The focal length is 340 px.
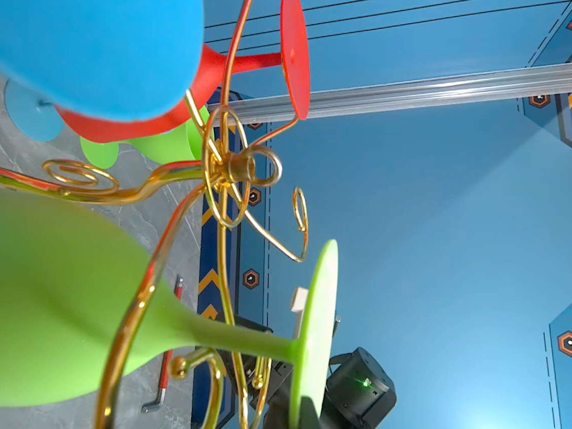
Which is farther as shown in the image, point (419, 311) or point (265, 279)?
point (265, 279)

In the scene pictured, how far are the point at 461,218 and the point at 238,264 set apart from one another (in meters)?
0.534

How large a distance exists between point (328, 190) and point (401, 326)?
0.338 meters

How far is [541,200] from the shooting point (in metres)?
0.724

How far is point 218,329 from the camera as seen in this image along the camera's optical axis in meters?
0.100

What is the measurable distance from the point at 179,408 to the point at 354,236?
1.683 ft

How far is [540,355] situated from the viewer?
2.196 ft

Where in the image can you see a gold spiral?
(120, 352)

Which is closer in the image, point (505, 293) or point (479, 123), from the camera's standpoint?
point (505, 293)

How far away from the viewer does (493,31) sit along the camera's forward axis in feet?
2.122

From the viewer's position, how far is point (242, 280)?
0.848 meters

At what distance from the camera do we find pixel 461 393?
0.689 meters

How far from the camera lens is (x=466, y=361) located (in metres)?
0.698

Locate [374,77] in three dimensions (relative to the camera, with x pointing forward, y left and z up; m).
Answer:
(0.793, -0.205, 0.297)

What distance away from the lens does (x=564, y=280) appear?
68.5 centimetres

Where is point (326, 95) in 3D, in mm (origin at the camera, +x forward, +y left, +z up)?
(851, -100, 275)

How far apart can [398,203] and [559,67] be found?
43.2 cm
